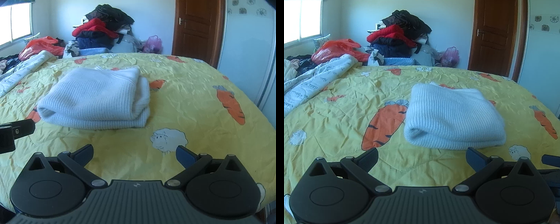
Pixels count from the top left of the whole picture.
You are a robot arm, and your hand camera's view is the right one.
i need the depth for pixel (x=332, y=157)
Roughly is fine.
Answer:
23 cm.
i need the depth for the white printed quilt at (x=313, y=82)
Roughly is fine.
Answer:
46 cm.
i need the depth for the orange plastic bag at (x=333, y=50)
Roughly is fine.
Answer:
85 cm.
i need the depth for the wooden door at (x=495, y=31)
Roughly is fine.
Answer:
195 cm.
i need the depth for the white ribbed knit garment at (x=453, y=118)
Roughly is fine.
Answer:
28 cm.
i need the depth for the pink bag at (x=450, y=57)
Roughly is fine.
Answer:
207 cm.
